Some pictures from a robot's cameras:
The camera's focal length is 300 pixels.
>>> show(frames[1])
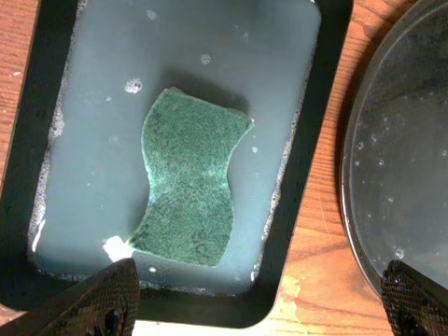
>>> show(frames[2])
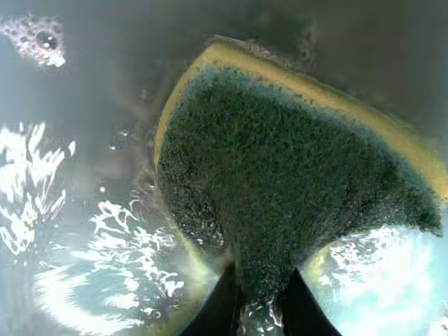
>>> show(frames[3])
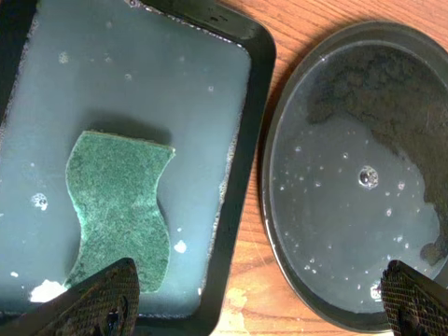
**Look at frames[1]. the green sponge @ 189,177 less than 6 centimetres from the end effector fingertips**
No

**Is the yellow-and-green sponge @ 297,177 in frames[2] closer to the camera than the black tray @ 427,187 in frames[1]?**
Yes

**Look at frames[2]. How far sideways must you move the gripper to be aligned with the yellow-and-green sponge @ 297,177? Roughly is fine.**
Right: 1 centimetre

